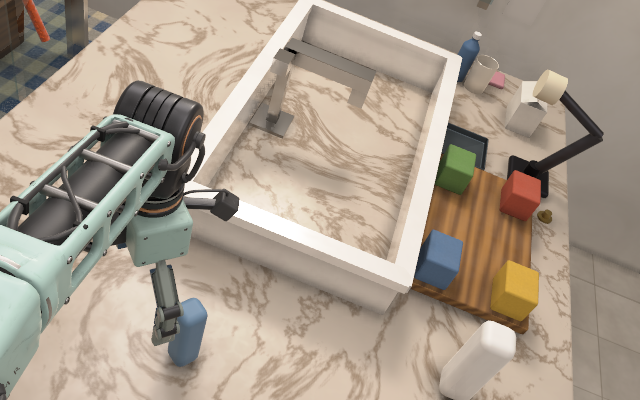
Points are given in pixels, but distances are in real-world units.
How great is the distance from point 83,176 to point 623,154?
2.571 m

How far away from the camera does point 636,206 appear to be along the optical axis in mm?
2689

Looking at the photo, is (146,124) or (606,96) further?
(606,96)

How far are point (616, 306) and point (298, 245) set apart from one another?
2125mm

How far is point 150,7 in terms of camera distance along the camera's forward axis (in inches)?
73.78

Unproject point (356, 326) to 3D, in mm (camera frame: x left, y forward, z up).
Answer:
(-79, 1279, -274)

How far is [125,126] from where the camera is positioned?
49.3 centimetres

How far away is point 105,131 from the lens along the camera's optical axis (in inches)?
18.72

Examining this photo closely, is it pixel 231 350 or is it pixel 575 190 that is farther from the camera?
pixel 575 190

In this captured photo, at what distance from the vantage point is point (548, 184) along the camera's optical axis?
5.788ft

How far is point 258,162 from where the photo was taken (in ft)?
5.040

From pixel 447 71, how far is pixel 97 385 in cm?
131.3

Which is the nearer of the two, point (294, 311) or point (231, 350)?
point (231, 350)

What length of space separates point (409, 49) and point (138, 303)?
1177 millimetres

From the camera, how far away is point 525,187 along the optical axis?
5.170 ft

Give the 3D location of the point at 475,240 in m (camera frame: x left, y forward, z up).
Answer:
(-0.397, 1.507, -0.103)

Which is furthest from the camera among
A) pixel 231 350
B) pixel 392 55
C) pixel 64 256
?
pixel 392 55

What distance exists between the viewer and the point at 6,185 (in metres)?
1.286

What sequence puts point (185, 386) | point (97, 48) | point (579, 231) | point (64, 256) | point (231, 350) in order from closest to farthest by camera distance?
point (64, 256) < point (185, 386) < point (231, 350) < point (97, 48) < point (579, 231)

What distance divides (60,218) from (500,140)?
1.682m

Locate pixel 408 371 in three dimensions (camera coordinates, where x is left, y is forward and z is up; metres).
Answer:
(-0.186, 1.239, -0.359)

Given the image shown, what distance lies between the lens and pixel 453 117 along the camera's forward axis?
1907mm

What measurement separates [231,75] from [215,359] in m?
0.911
